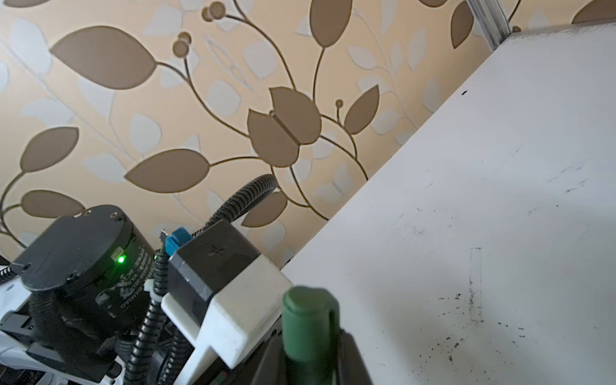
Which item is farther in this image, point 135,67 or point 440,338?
point 135,67

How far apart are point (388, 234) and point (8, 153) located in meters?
0.66

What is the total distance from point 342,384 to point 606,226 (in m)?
0.35

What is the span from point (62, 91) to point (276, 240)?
18.69 inches

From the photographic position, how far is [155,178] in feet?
1.97

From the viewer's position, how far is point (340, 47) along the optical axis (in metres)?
0.60

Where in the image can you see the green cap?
(307, 314)

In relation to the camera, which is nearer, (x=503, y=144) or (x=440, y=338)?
(x=440, y=338)

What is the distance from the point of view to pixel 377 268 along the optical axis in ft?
1.50

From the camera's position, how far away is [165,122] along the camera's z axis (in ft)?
1.87

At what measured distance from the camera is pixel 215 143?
0.61m

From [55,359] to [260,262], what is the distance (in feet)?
0.64

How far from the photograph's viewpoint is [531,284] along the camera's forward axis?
30.3cm

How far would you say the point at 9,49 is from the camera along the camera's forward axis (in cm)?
48.4

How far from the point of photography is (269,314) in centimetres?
12.5

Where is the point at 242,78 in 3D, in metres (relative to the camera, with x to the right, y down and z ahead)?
(-0.125, -0.205, 0.578)

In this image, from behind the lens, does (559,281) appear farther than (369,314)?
No

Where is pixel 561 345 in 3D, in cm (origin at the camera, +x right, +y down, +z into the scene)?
(21.1, 11.8, 26.0)
